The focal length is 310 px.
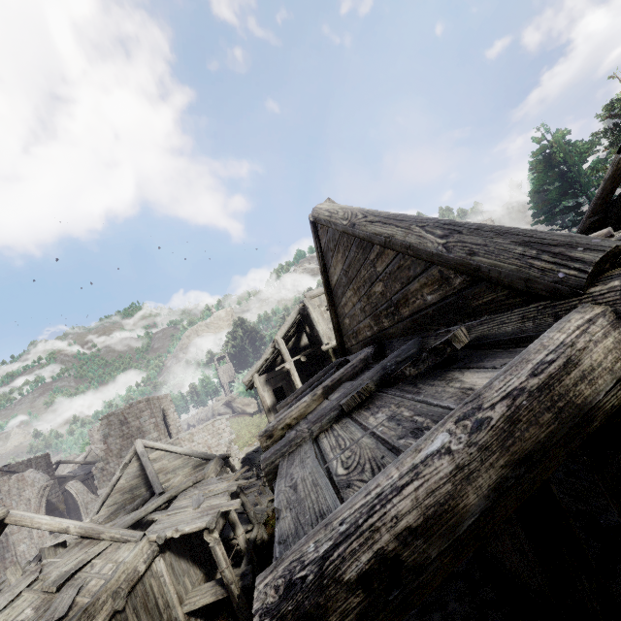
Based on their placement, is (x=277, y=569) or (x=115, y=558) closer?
(x=277, y=569)

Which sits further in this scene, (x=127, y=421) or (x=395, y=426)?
(x=127, y=421)

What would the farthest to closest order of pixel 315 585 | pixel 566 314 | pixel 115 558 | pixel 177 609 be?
1. pixel 177 609
2. pixel 115 558
3. pixel 566 314
4. pixel 315 585

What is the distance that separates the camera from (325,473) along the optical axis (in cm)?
221

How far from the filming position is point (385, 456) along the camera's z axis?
1.87 m

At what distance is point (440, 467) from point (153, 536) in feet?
48.3

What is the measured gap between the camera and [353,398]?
3232 mm

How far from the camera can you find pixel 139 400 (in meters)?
28.4

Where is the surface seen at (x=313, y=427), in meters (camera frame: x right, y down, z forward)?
(0.04, 1.29, 3.43)

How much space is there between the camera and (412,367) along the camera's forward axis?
109 inches

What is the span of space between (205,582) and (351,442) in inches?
640

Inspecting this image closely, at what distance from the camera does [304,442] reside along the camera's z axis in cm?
332

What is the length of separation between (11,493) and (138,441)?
1701cm

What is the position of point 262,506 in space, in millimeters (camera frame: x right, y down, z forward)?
(-2770, 11275, 17906)

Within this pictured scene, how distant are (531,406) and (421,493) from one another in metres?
0.61

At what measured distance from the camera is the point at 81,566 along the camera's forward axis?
979cm

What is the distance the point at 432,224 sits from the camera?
116 inches

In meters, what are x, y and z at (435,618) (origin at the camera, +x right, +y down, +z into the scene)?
(1.51, 3.74, 3.77)

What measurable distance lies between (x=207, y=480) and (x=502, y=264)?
1811 centimetres

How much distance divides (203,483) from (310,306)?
422 inches

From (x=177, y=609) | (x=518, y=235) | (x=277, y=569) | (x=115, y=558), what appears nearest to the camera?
(x=277, y=569)

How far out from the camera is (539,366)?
1438 mm
